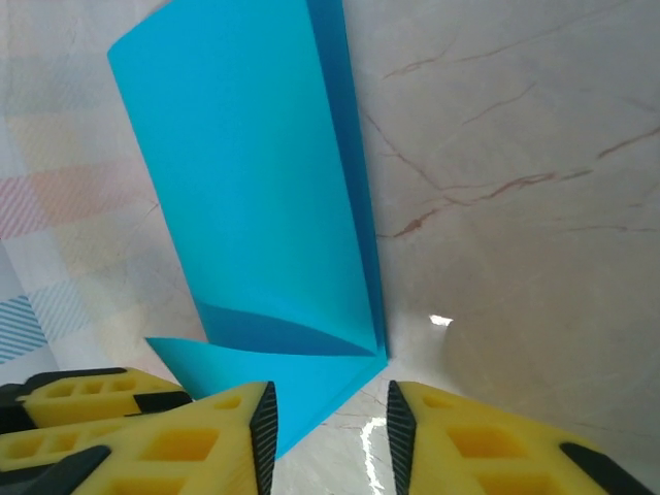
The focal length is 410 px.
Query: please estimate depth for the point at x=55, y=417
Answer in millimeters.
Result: ~158 millimeters
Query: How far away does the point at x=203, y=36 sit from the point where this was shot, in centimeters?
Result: ~10.6 centimeters
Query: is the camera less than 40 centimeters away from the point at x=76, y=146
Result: yes
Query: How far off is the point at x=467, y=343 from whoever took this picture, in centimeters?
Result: ~8.9 centimeters
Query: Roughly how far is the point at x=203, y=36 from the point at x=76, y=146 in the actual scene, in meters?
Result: ~0.151 meters
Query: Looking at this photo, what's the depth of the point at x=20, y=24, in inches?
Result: ~8.3 inches
